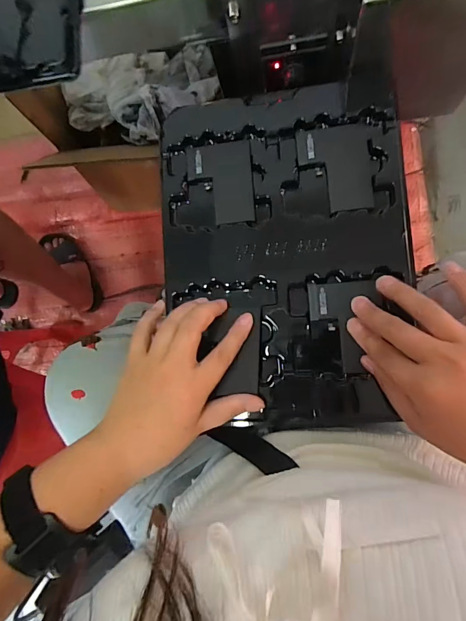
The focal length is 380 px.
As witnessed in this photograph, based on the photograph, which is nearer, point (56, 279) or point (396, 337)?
point (396, 337)

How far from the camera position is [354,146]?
0.334m

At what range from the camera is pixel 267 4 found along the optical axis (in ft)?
0.996

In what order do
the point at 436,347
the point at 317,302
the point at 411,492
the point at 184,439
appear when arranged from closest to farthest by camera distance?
1. the point at 411,492
2. the point at 436,347
3. the point at 184,439
4. the point at 317,302

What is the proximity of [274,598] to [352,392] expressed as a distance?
0.230 meters

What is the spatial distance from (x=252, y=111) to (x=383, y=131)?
0.116 m

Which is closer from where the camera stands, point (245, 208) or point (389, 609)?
point (389, 609)

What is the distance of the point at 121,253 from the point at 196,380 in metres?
0.890

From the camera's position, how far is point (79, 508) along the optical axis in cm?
26.9

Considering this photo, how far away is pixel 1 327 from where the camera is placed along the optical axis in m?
1.134

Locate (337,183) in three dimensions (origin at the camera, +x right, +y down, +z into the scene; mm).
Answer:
(91, -111, 334)

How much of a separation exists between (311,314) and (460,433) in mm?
137

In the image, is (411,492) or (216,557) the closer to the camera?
(216,557)

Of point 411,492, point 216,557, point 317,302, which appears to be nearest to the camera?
point 216,557

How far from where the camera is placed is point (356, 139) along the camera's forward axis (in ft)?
1.095

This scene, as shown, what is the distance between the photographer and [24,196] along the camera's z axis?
1.191m

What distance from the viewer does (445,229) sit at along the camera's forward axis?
98.6 centimetres

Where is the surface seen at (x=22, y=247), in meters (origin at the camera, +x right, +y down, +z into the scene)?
(-0.501, -0.150, 0.910)

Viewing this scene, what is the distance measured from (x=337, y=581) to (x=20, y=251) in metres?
0.964

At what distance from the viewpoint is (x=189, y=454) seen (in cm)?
43.2

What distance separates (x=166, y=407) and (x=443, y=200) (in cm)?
98.7

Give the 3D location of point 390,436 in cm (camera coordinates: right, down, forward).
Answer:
(13.6, 10.9, 33.0)

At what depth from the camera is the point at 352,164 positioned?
13.07 inches
